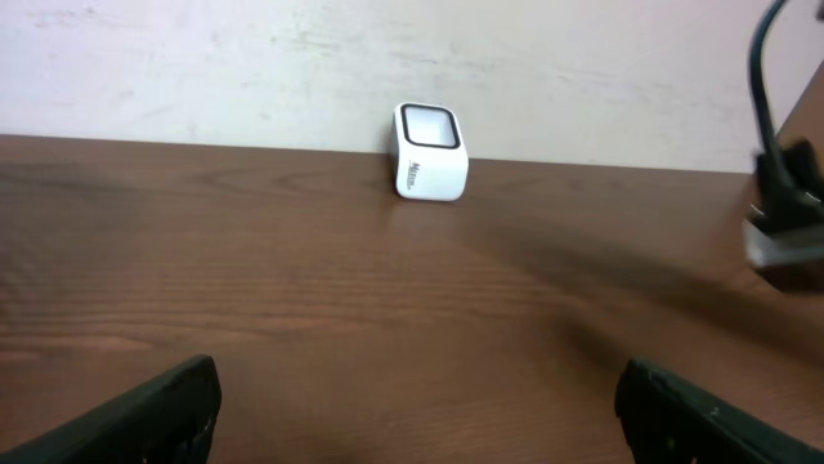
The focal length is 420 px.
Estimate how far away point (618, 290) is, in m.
0.443
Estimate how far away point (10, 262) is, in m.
0.320
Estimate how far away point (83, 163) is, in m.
0.457
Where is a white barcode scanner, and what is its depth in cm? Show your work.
Location: (430, 160)
Edge pixels: (392, 149), (466, 155)
Apparent size = sqrt((466 - 392)^2 + (155 - 149)^2) = 74 px
Physical size: about 9.1 cm
Distance = focal length * physical size / apparent size = 420 * 9.1 / 74 = 51.6 cm
